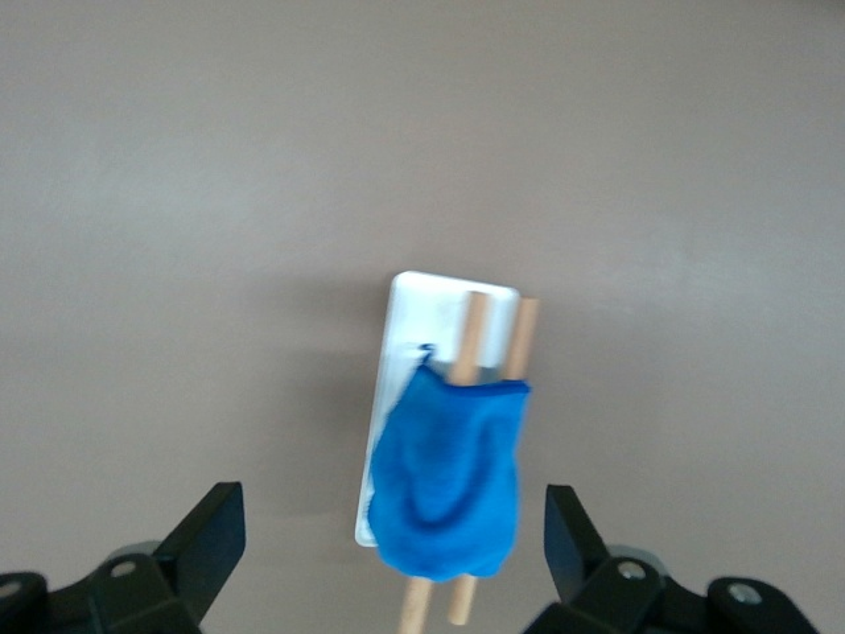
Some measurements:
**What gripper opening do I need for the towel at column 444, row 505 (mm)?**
104 mm.

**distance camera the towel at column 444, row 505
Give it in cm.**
31.5 cm.

